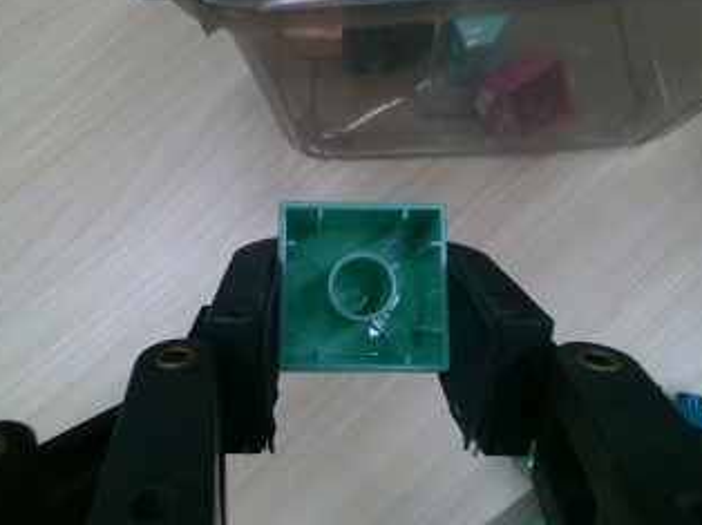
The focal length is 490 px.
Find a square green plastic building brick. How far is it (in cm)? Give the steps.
Location: (345, 318)
Edges: (364, 204), (364, 369)
Apparent size = 369 - 204 = 165 px
Real size ~ 3.2 cm
Depth = focal length * real size / apparent size = 490 * 3.2 / 165 = 9.5 cm
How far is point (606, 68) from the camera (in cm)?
16.8
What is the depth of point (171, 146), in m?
0.271
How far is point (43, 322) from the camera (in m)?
0.249
